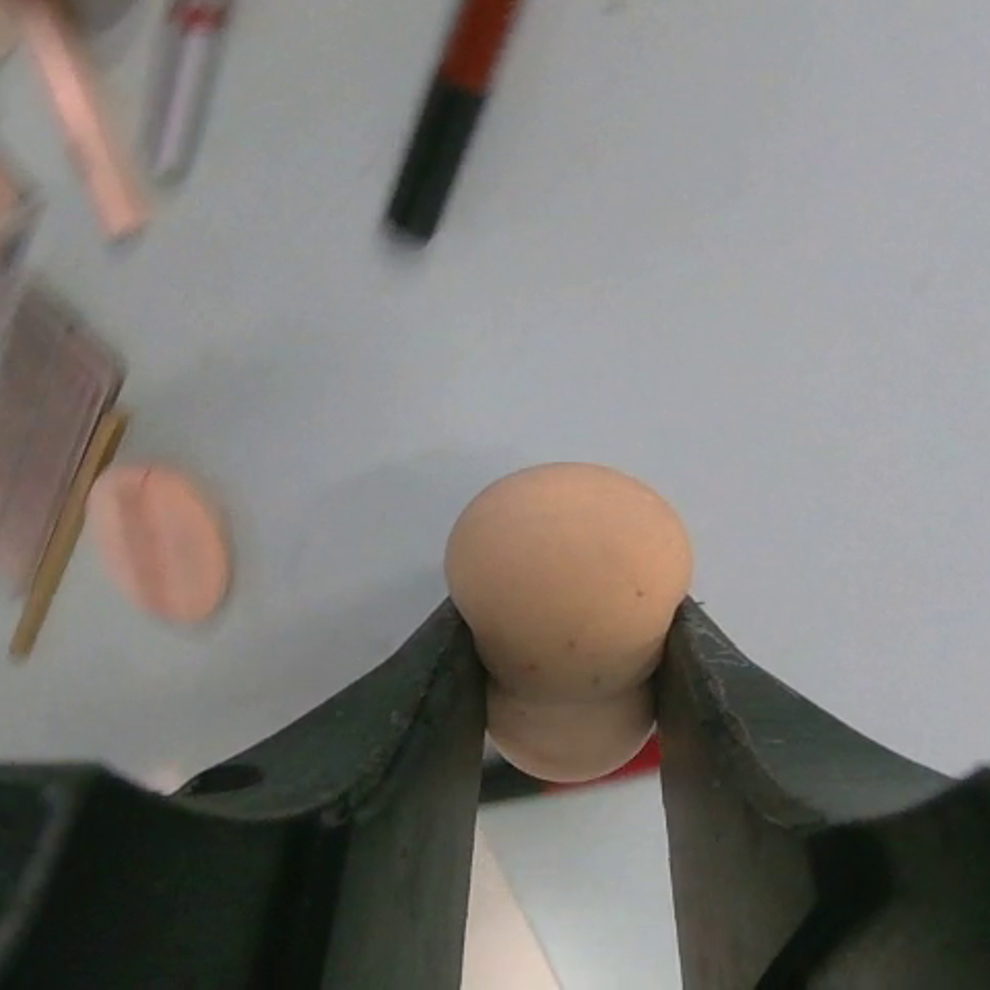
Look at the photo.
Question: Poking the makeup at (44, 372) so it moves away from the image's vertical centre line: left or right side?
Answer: Right

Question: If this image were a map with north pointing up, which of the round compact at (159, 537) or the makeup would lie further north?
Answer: The makeup

